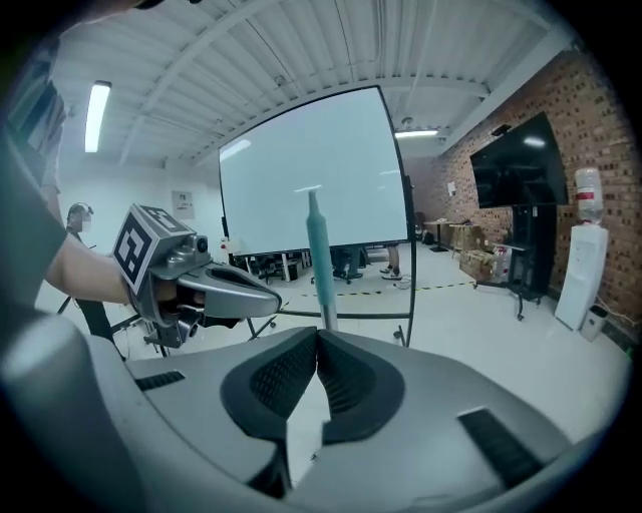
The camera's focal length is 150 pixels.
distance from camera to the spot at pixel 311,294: 85.2 in.
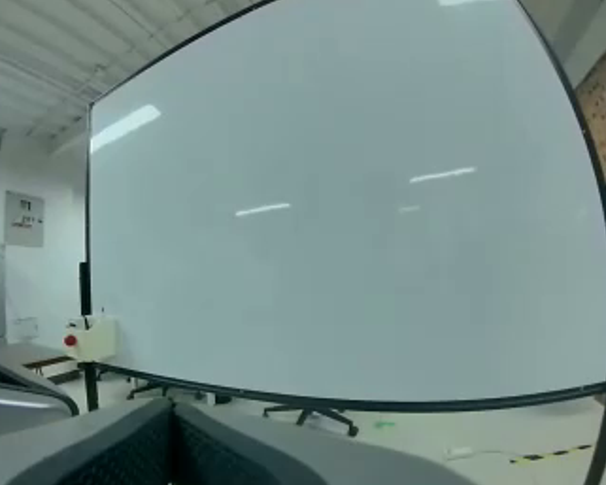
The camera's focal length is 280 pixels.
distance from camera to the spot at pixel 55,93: 68.2 in.
